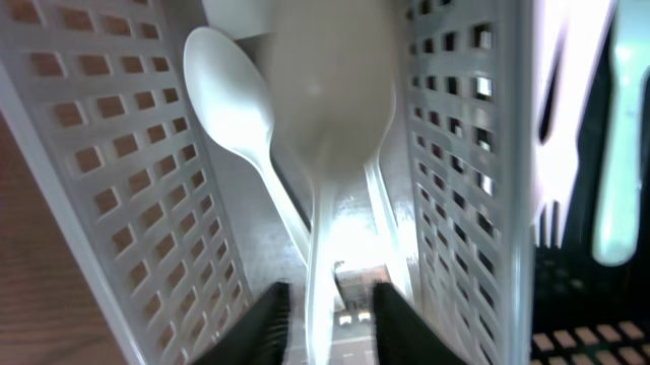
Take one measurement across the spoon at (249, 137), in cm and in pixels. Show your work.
True size ≈ 12.9 cm
Edges: (196, 30), (308, 254)
Size in the image = sqrt((308 - 196)^2 + (254 - 30)^2) = 250 px
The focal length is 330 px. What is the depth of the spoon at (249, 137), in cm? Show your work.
Distance = focal length * true size / size in the image = 330 * 12.9 / 250 = 17.0 cm
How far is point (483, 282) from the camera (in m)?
0.109
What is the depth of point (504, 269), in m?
0.094
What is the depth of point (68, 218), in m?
0.089
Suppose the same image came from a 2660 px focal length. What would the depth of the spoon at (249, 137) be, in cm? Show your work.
Distance = focal length * true size / size in the image = 2660 * 12.9 / 250 = 137.3 cm
